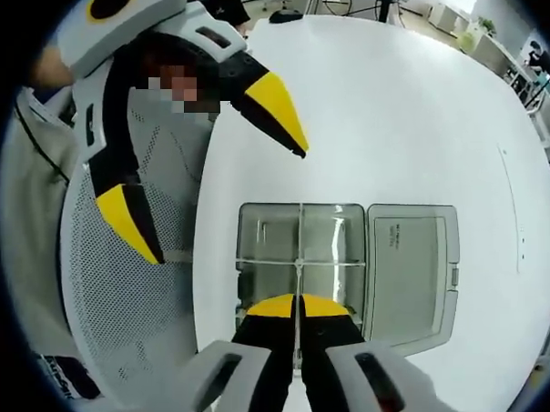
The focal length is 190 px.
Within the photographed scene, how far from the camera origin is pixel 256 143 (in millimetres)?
251

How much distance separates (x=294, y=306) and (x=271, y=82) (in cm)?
11.7

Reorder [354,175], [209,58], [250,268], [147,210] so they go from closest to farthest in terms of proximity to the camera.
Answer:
1. [209,58]
2. [147,210]
3. [250,268]
4. [354,175]

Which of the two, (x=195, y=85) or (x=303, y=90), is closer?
(x=195, y=85)

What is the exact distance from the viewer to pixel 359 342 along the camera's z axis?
0.054m

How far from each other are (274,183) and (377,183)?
12.6 centimetres

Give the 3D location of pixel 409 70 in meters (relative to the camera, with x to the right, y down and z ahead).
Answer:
(0.275, -0.293, 0.254)

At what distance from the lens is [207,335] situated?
196 mm

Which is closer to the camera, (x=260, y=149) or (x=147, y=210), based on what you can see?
(x=147, y=210)

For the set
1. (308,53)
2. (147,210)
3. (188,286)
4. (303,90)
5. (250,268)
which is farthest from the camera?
(308,53)

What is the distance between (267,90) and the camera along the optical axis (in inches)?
3.36

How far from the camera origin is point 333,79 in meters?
0.265

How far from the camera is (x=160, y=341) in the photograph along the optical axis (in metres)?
0.184

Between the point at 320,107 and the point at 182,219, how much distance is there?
0.852 ft

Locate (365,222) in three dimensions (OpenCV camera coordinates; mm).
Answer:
(83, 15, 163)

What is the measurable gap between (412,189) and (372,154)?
0.070m

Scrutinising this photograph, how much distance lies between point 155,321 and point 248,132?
299 millimetres

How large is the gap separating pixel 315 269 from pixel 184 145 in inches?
9.60

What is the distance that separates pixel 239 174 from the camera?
24.3 centimetres

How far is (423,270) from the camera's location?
0.526 feet

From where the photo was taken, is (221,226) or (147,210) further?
(221,226)

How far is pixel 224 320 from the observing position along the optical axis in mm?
198

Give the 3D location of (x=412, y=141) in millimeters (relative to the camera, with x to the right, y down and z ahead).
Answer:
(196, -96, 215)
